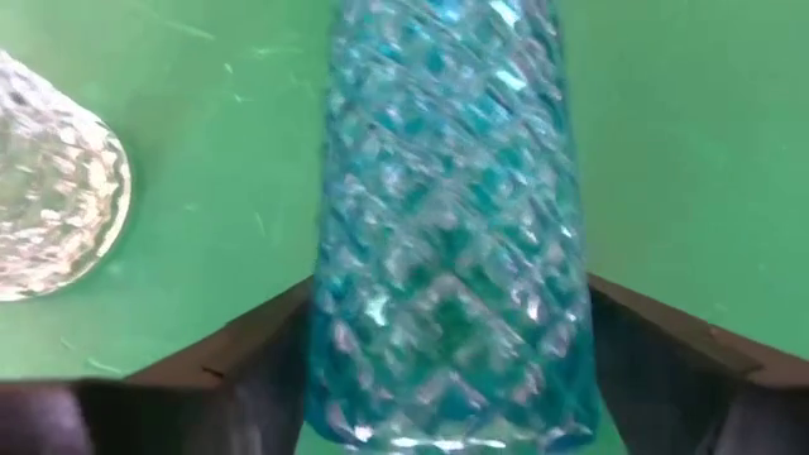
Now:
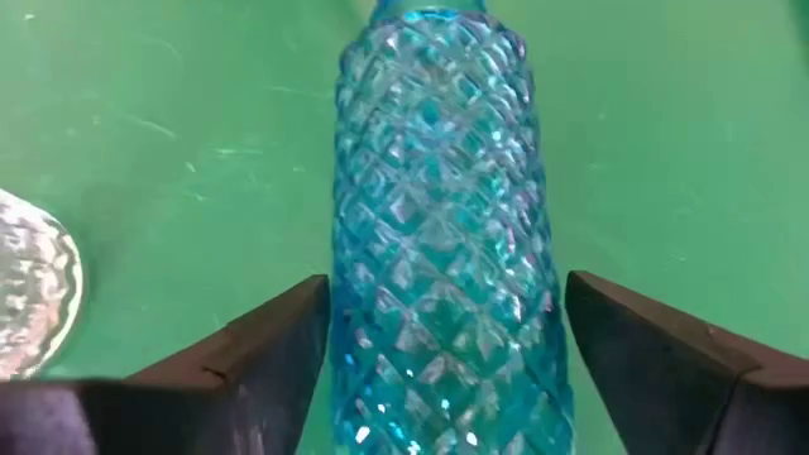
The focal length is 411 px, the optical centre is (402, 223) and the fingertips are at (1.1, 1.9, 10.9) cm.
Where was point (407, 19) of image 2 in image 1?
out of view
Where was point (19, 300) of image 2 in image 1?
[71, 188]
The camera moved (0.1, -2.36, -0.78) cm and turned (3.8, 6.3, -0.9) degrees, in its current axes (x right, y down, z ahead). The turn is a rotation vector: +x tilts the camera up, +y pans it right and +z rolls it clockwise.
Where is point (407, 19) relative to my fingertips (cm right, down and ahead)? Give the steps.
In image 1: out of view, so can't triangulate
Estimated depth ≈ 10.7 cm
Right of the camera = (x - centre x) × depth / focal length = (407 - 402) × 10.7 / 411 = 0.1 cm
Down from the camera = (y - centre y) × depth / focal length = (19 - 223) × 10.7 / 411 = -5.3 cm
From the fingertips = (right, down, depth) - fingertips = (0.1, -5.3, 10.7) - (1.1, 1.9, 10.9) = (-1.0, -7.2, -0.2) cm
Between the fingers? no
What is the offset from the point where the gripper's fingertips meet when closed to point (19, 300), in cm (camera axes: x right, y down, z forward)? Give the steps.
In image 1: (71, 188)
Lens distortion: small
Corrected for the turn = (71, 188) rotated by (-3.8, -6.3, 0.9) degrees = (-9, 207)
Parallax in y = 207 - 300 = -93 px
Pixels from centre = 207 - 223 = -16 px
Depth = (focal length × move down - pixels from centre × move ahead) / parallax = (411 × (-2.36) - (-16) × (-0.78)) / (-93) = (-969.96 - 12.48) / (-93) = -982.44 / (-93) = 10.6 cm
Right of the camera = (x - centre x) × depth / focal length = (19 - 402) × 10.6 / 411 = -9.9 cm
Down from the camera = (y - centre y) × depth / focal length = (300 - 223) × 10.6 / 411 = 2.0 cm
From the fingertips = (right, down, depth) - fingertips = (-9.9, 2.0, 10.6) - (1.1, 1.9, 10.9) = (-11.0, 0.1, -0.3) cm
Between the fingers? no
